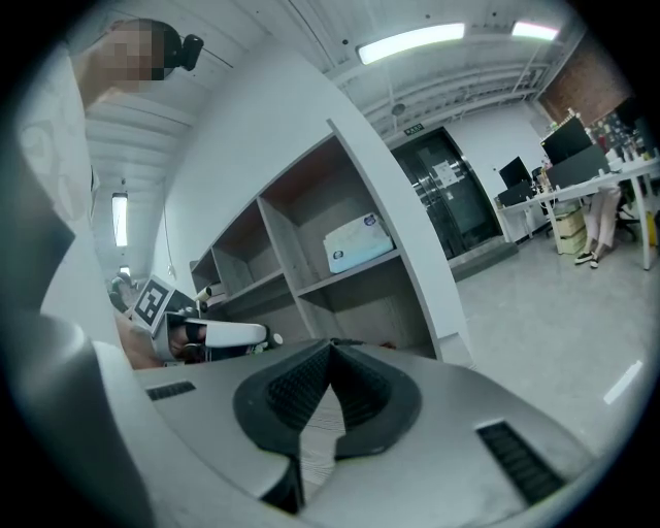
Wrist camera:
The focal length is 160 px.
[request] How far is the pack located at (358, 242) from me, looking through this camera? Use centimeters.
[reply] 31.5
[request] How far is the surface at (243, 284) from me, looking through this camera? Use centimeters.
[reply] 56.9
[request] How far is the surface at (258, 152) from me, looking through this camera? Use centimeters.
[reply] 54.3
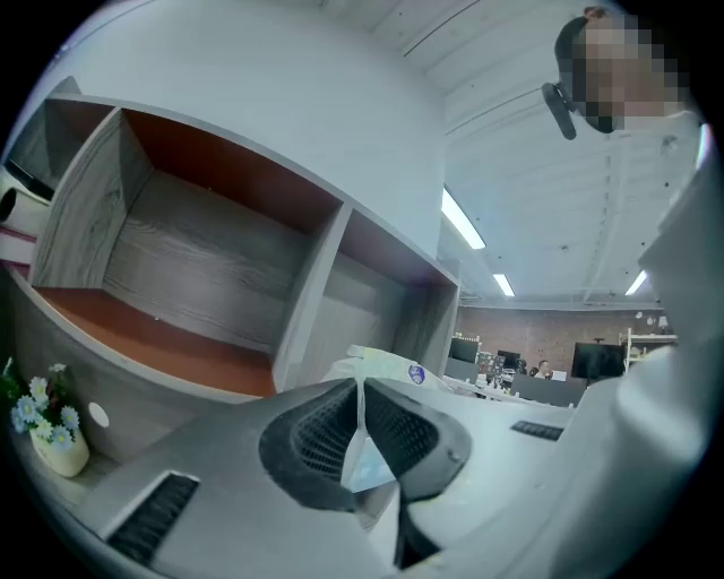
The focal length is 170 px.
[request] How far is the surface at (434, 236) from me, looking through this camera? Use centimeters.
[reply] 50.4
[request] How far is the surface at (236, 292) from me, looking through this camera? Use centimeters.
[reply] 21.4
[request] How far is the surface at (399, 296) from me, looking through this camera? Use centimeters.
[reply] 39.2
